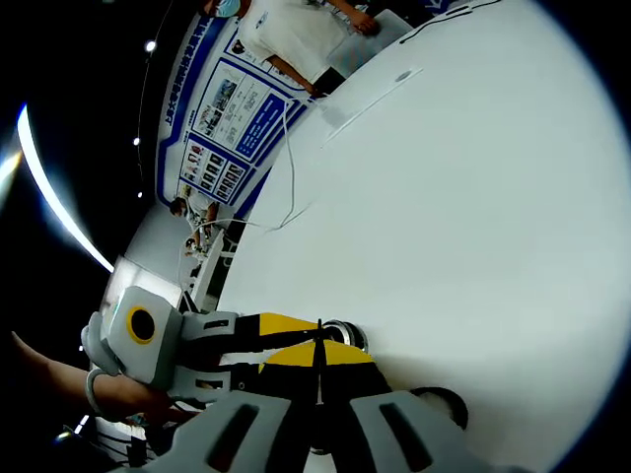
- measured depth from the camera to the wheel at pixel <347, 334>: 130 mm
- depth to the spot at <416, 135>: 192 mm
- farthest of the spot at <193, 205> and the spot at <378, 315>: the spot at <193, 205>
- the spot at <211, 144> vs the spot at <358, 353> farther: the spot at <211, 144>
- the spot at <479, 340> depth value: 76 mm
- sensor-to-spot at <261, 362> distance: 234 mm
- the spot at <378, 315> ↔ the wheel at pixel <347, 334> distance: 27 mm
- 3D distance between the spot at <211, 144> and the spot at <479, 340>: 3119 mm
